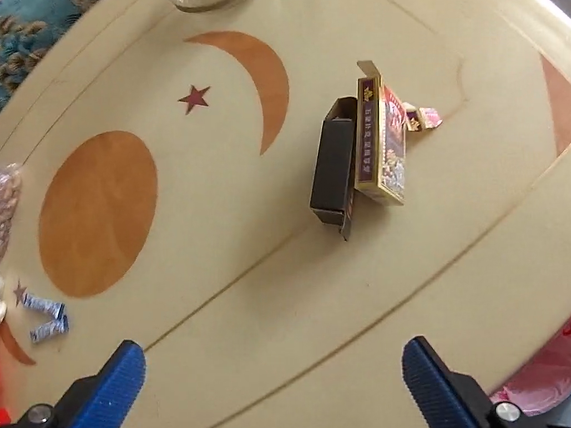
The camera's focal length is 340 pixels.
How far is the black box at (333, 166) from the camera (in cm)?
24.4
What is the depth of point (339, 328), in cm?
27.9
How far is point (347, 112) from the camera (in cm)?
24.2
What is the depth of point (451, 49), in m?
0.277
